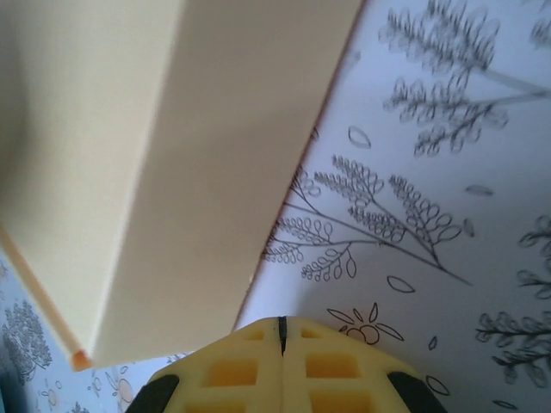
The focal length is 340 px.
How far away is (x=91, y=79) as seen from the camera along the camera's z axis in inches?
2.96

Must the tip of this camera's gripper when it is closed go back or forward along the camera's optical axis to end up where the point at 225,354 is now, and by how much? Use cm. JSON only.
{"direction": "back", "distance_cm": 2.3}

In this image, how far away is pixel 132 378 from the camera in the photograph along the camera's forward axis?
14.5cm

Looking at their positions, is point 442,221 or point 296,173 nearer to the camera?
point 442,221

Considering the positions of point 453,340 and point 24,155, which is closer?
point 453,340

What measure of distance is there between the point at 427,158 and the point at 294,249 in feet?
0.139

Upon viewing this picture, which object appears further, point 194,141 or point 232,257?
point 232,257

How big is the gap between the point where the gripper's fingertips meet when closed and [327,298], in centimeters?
1.6

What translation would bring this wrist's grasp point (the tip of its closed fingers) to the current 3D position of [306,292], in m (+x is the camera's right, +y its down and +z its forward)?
(0.007, -0.012, 0.001)

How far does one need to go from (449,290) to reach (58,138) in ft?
0.335

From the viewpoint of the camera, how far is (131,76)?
0.216ft

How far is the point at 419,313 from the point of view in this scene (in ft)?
0.253

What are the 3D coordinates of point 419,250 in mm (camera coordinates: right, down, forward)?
(32, 10, 77)

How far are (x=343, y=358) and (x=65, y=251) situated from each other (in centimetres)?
7.4

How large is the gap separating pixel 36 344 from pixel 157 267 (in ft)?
0.607

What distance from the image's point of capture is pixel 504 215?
0.067 meters

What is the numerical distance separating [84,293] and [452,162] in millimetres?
91

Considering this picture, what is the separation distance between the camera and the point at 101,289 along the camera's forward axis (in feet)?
0.249

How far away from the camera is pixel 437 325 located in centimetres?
7.5

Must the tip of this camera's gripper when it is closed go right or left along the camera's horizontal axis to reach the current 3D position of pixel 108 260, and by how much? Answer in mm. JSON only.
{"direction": "left", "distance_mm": 38}

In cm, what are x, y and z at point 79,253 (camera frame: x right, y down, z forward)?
(-4.9, 1.2, 8.2)

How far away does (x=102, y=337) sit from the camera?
0.079m

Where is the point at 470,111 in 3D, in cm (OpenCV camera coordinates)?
(4.0, -2.0, 7.0)

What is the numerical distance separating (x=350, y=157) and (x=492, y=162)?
31 mm

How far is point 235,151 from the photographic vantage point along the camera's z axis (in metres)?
0.077
